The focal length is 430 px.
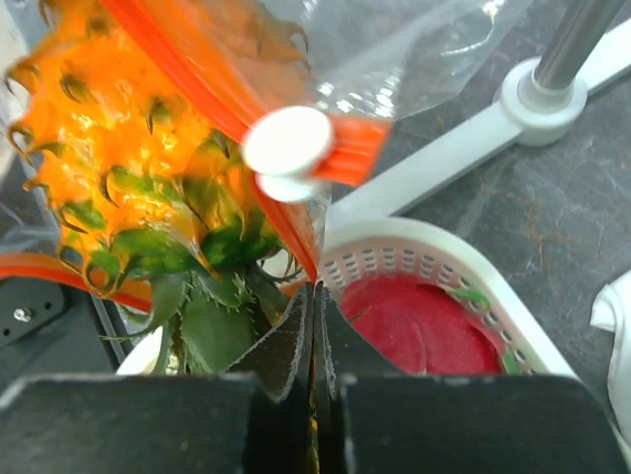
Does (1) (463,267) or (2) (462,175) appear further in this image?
(2) (462,175)

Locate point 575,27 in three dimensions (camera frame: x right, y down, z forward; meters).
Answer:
(0.140, -0.114, 0.229)

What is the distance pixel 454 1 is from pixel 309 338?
34.8 cm

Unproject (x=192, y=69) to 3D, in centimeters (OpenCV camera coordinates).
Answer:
(-2.9, -3.9, 10.1)

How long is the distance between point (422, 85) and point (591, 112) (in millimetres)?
126

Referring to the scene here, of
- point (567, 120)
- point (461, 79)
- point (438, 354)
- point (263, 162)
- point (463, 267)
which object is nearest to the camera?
point (263, 162)

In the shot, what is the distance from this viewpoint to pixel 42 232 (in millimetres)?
331

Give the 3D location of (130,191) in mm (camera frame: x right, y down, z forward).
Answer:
(-50, -12, 117)

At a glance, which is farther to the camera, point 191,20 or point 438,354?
point 438,354

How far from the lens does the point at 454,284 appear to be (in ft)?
0.771

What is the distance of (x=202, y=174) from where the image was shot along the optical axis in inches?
4.67

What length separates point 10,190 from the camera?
0.341 metres

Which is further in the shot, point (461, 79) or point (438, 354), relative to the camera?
point (461, 79)

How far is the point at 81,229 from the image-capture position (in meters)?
0.123

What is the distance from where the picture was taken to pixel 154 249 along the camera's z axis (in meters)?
0.125

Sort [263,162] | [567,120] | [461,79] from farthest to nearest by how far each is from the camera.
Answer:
[461,79] → [567,120] → [263,162]

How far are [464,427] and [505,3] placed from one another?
40.1cm

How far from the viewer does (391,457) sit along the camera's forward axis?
1.18 inches

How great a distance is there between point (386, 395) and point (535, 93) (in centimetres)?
30.9

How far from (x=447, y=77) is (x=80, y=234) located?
30.2cm

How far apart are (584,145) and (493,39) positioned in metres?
0.111

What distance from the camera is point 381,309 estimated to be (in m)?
0.220

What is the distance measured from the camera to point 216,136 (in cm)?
11.8
